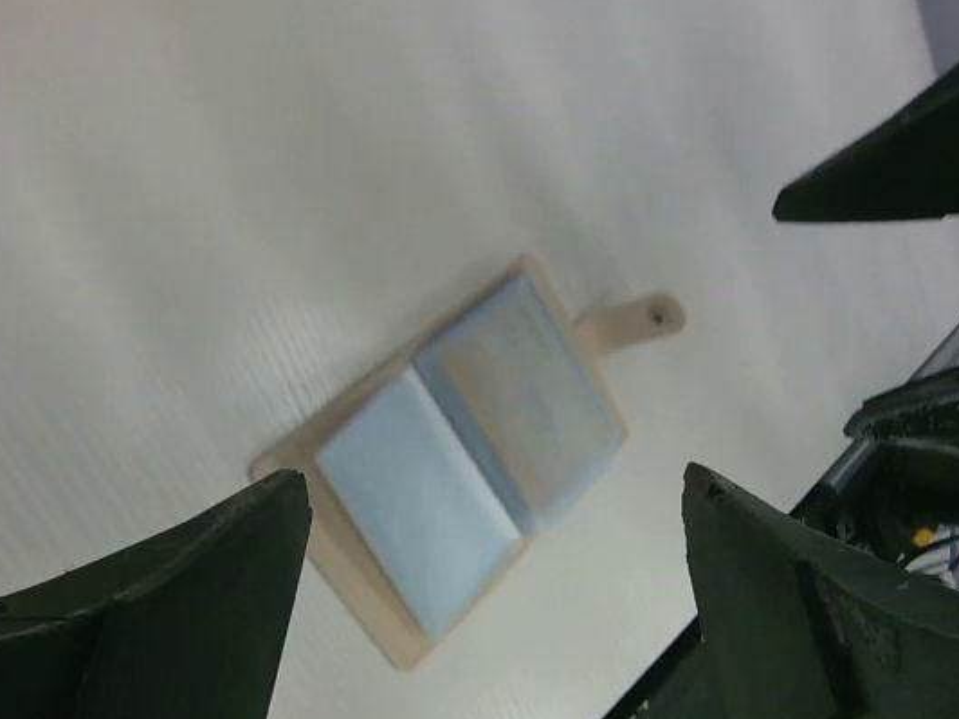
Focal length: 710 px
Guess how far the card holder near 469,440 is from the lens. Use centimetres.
29.3
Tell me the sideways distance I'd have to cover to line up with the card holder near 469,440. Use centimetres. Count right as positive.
-0.9
